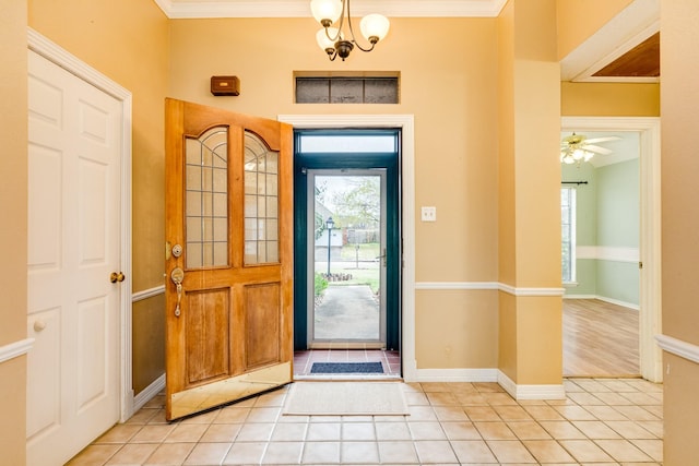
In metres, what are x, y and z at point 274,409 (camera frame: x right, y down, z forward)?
(-0.53, 1.26, 2.51)

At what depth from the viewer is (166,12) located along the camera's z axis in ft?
9.58

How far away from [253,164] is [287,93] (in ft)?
2.40

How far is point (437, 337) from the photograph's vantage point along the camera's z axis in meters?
2.99

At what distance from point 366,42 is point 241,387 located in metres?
2.99

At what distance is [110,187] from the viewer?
7.38 feet

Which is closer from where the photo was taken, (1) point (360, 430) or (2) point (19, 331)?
(2) point (19, 331)

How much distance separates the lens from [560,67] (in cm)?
277

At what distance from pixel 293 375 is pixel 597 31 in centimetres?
338

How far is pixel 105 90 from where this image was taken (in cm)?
219

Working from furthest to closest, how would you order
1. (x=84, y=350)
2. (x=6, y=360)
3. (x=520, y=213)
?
(x=520, y=213) → (x=84, y=350) → (x=6, y=360)

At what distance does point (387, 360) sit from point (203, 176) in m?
2.42

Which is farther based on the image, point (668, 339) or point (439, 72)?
point (439, 72)

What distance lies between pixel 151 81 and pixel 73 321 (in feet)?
5.97

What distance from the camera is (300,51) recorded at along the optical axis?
3.00 m

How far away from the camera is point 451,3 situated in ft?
9.64

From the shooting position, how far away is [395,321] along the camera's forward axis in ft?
12.6

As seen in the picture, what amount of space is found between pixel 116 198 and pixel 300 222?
1.88 metres

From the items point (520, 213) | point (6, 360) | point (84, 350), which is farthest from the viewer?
point (520, 213)

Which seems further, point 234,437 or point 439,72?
point 439,72

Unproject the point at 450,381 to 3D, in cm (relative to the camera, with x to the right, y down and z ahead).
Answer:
(85, 125, 296)

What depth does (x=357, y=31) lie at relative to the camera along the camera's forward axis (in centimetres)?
299

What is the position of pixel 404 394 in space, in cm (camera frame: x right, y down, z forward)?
(43, 125, 272)
